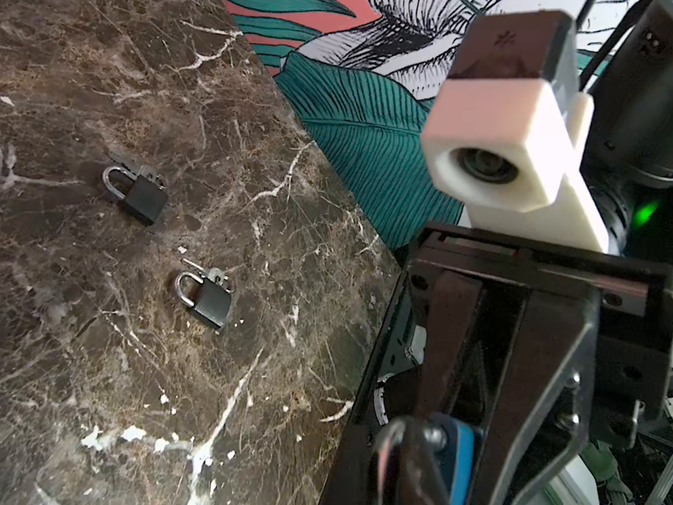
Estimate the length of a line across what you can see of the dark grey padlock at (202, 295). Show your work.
Real size ≈ 5.2 cm
Opposite edges: (175, 276), (228, 314)
Size in the image = sqrt((228 - 175)^2 + (314 - 276)^2) = 65 px
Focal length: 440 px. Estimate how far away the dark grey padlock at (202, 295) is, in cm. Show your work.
Depth = focal length * real size / size in the image = 440 * 5.2 / 65 = 35.2 cm
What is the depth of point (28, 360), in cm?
25.5
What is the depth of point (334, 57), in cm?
68.9
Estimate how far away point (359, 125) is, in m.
0.718
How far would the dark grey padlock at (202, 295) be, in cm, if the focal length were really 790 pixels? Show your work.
Depth = focal length * real size / size in the image = 790 * 5.2 / 65 = 63.2 cm
